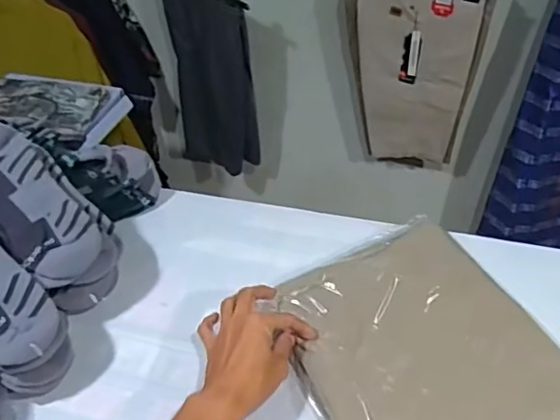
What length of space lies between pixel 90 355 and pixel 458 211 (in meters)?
1.43

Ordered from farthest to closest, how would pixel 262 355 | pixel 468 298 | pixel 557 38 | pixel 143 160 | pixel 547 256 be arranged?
pixel 557 38 > pixel 143 160 > pixel 547 256 > pixel 468 298 > pixel 262 355

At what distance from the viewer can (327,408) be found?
56.1 centimetres

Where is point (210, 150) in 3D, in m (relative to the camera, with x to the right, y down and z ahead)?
(-0.208, -0.180, 1.794)

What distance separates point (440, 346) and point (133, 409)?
0.34 m

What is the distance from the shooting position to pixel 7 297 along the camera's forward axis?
59.1 cm

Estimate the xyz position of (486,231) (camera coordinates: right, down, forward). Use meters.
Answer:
(0.610, 0.066, 1.634)

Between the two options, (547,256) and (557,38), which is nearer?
(547,256)

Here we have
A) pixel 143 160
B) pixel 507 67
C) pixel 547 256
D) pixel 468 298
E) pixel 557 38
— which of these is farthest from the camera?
pixel 507 67

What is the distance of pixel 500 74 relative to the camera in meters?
1.63

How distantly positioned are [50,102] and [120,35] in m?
0.46

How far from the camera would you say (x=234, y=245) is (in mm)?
747

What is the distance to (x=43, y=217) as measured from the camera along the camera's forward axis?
644 millimetres

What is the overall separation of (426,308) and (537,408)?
15.2 cm

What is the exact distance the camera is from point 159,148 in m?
1.88

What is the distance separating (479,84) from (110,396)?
4.624 ft

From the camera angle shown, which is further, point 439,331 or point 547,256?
point 547,256

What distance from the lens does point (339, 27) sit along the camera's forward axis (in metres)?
1.59

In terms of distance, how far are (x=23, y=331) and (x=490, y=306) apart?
49.3 cm

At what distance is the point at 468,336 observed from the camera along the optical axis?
0.60 meters

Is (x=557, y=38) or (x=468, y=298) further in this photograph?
(x=557, y=38)

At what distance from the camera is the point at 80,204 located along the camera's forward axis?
660mm

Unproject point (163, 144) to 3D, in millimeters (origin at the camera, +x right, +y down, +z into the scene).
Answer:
(-370, -206, 1882)
